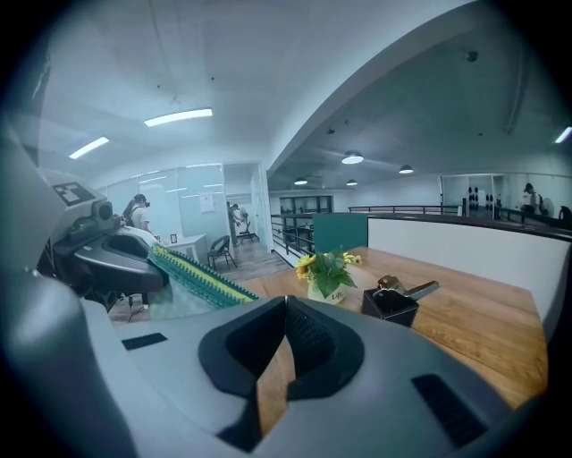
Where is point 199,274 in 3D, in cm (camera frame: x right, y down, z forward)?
(-8.0, 4.1, 10.8)

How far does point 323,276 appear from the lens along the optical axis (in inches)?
13.06

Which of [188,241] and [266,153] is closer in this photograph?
[188,241]

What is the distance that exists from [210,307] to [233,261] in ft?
9.52

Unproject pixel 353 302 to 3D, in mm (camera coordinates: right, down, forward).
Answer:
(213, 232, 374)

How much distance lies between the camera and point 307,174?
4.88 meters

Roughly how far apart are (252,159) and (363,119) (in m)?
2.92

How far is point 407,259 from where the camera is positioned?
56.0cm

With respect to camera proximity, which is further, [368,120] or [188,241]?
[368,120]

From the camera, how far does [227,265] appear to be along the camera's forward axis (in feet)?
9.09

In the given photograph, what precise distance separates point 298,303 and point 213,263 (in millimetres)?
2814

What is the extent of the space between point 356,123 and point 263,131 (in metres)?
2.36

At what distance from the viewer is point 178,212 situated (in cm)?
243.1

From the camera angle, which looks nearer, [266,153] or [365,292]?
[365,292]

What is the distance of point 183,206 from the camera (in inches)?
97.15

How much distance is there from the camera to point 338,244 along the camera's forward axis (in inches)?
45.63

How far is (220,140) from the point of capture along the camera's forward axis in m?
2.57

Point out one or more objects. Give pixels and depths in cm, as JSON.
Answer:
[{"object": "green zipper", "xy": [192, 273], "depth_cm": 10.5}]
